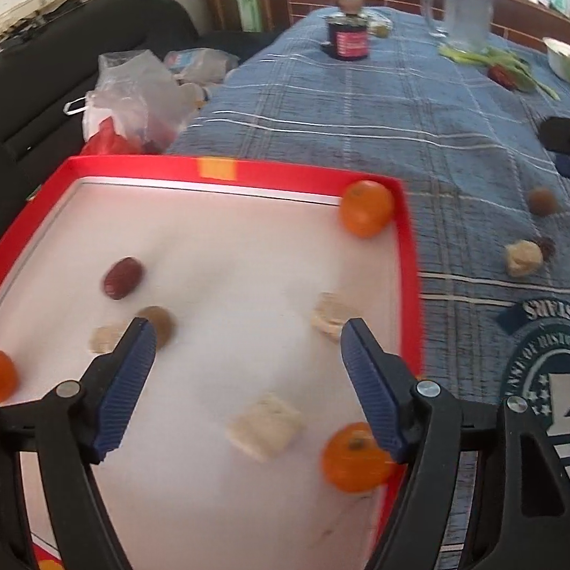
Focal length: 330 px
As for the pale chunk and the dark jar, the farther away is the dark jar.
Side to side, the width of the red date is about 19 mm.
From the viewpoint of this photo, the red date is 171 mm away.
